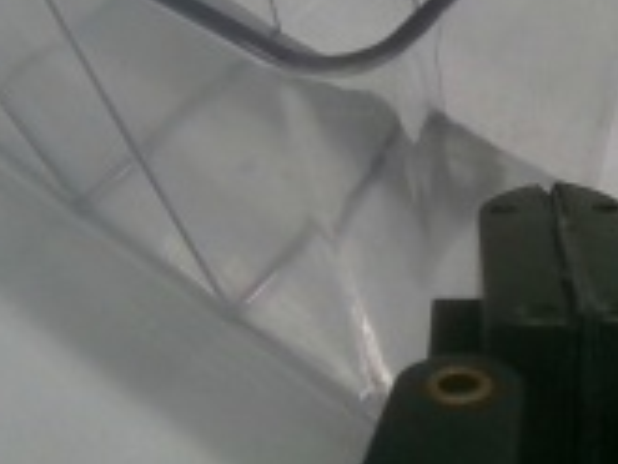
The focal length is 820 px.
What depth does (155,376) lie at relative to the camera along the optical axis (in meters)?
0.147

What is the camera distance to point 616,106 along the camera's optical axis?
0.159 metres

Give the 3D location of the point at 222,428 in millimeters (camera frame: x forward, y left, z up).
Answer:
(139, 13, -32)

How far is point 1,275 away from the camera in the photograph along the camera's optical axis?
0.541 ft

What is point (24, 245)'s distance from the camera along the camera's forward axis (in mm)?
168

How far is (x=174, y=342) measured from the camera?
150 millimetres

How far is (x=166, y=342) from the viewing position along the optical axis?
150 mm

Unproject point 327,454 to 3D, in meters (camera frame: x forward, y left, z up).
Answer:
(0.130, -0.004, -0.035)

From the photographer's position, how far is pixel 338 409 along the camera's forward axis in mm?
136

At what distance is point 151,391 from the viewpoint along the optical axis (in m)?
0.145

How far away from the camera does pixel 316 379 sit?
0.140 m

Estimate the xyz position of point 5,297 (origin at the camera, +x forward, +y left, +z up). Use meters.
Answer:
(0.162, 0.054, -0.012)
